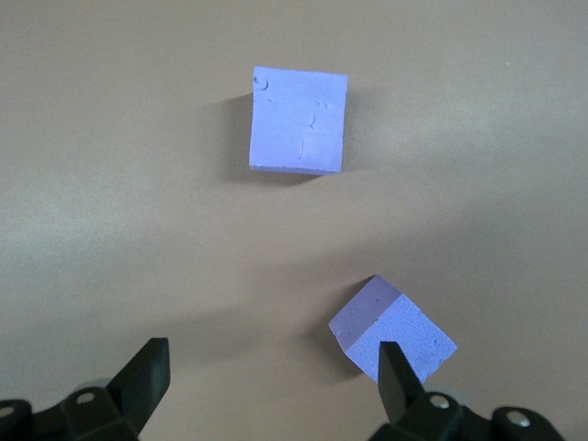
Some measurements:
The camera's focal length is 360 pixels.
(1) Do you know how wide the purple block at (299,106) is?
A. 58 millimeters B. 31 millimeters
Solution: A. 58 millimeters
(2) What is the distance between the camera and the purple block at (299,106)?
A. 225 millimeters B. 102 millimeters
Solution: A. 225 millimeters
